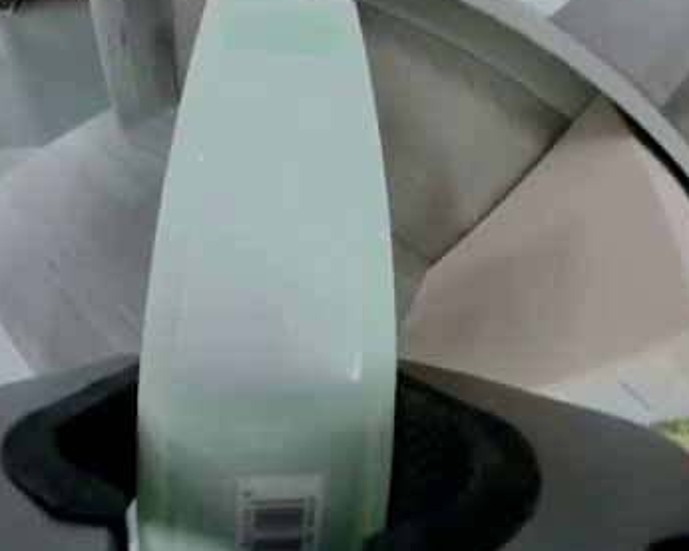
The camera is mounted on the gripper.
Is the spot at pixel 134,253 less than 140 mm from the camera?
nope

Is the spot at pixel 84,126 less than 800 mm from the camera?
yep

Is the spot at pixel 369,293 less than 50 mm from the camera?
nope

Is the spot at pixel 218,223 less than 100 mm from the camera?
yep

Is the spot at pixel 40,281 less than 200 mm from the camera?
nope

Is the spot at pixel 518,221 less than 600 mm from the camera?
yep

